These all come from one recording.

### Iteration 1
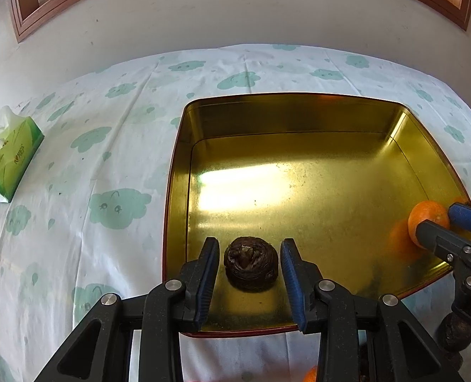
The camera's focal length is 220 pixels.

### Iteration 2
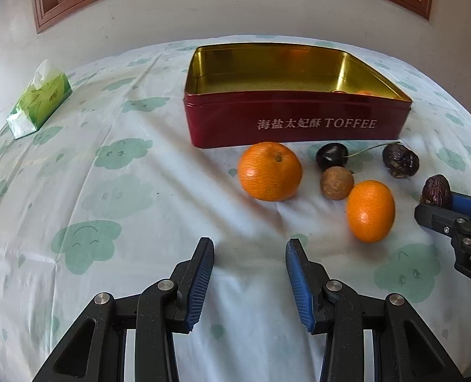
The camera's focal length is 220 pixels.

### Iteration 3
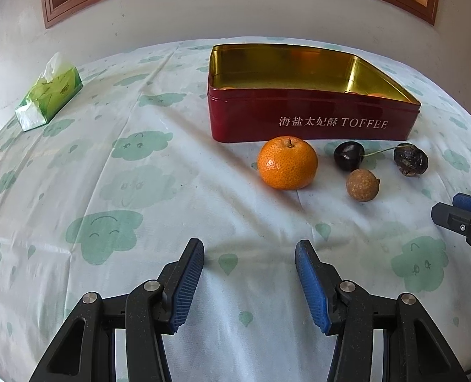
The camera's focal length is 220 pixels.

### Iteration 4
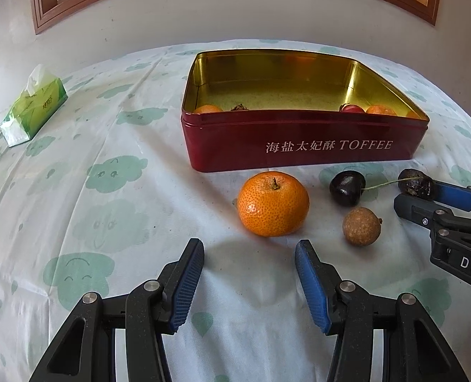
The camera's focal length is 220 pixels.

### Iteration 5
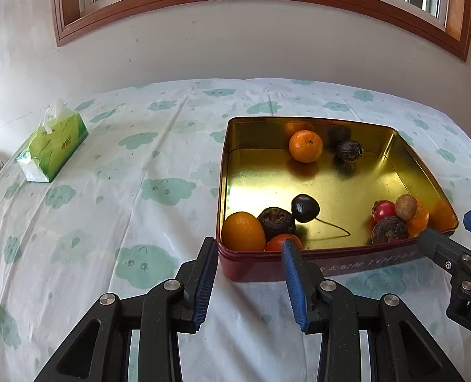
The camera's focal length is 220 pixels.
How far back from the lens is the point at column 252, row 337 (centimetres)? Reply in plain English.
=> Approximately 13.6 cm.
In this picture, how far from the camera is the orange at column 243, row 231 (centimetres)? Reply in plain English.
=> About 16.7 cm.
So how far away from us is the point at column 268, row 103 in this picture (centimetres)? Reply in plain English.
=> About 38.6 cm from the camera.
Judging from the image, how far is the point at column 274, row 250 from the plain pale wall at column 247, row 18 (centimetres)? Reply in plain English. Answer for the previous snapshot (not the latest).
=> Approximately 66.8 cm.
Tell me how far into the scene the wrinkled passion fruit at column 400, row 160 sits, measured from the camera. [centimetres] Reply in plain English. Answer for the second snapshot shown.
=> Roughly 14.2 cm from the viewpoint.
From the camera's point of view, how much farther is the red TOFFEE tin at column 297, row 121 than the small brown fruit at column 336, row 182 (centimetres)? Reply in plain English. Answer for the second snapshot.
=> That's about 3.7 cm.
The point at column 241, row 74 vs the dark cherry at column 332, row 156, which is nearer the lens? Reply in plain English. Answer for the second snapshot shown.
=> The dark cherry at column 332, row 156 is nearer.
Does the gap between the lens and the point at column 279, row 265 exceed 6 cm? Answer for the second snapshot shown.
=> yes
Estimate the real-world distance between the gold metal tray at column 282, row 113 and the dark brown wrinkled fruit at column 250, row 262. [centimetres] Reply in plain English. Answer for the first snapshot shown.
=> 14.1 cm or so.
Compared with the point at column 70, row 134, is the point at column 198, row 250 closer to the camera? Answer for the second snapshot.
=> yes
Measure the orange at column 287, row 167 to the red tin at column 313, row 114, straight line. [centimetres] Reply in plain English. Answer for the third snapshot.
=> Close to 7.3 cm.
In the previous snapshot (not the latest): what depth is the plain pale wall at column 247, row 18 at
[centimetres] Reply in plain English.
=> That's 50.3 cm.
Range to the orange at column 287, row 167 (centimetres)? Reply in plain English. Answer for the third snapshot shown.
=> Somewhere near 13.5 cm.
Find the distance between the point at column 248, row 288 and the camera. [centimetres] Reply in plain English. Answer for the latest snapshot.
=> Depth: 16.4 cm.
